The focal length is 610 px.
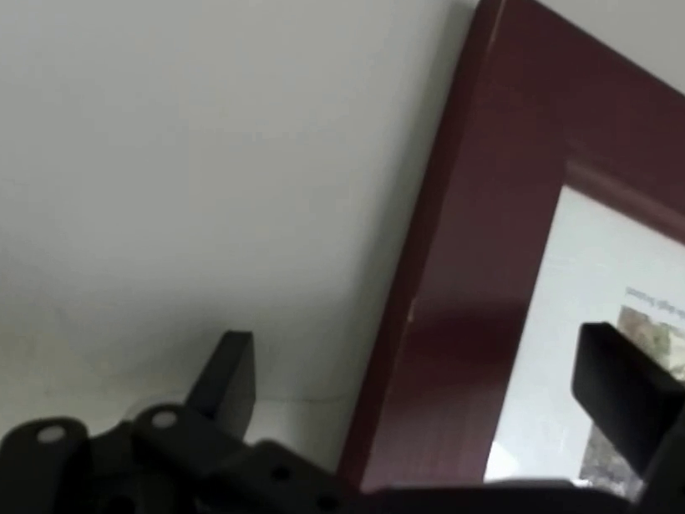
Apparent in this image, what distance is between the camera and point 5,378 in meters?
0.127

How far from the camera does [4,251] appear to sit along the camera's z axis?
126mm

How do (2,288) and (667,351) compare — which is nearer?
(2,288)

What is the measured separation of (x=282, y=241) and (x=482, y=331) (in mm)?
58

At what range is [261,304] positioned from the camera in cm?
15.0

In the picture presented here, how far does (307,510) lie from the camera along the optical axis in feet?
0.270

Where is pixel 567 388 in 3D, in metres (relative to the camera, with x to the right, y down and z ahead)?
(0.066, 0.039, 0.185)

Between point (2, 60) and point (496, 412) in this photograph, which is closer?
point (2, 60)

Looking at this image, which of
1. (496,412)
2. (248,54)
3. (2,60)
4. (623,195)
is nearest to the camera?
(2,60)

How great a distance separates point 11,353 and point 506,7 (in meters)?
0.147

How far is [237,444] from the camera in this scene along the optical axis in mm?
100

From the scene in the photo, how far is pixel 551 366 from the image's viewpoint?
0.182 meters

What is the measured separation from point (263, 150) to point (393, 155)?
3.6 cm

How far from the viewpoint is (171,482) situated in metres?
0.112

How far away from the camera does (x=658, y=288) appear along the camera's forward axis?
0.200 meters

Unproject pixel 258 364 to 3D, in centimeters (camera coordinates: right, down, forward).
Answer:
(-2.1, 2.7, 15.1)

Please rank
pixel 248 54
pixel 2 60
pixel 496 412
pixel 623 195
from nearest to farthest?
pixel 2 60 → pixel 248 54 → pixel 496 412 → pixel 623 195

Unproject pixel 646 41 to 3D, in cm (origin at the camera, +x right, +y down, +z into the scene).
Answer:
(9.4, -6.7, 19.9)

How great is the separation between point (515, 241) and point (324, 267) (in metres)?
0.053

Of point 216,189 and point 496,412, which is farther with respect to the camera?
point 496,412

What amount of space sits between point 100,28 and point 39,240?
0.048 meters

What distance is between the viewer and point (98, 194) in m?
0.133

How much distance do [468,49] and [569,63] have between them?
30mm
